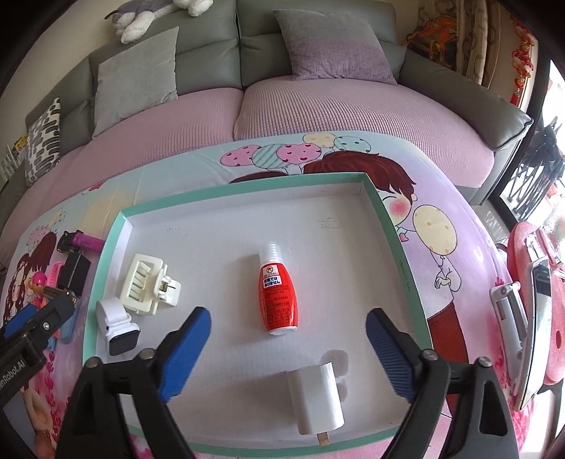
Would the red bottle at (x=277, y=297) need a longer hook than the white charger plug to pull it in to the camera?
=> yes
Dragging both straight at the camera, does the white charger plug reach it before the red bottle at (x=277, y=297)?
=> yes
Measuring in pixels up from the bottom edge of the photo, is the white charger plug at a greater height than the red bottle at (x=277, y=297)?
=> no
Pushing the teal-rimmed tray at (x=392, y=233) leftward: does that bring it nearer the image centre?
=> yes
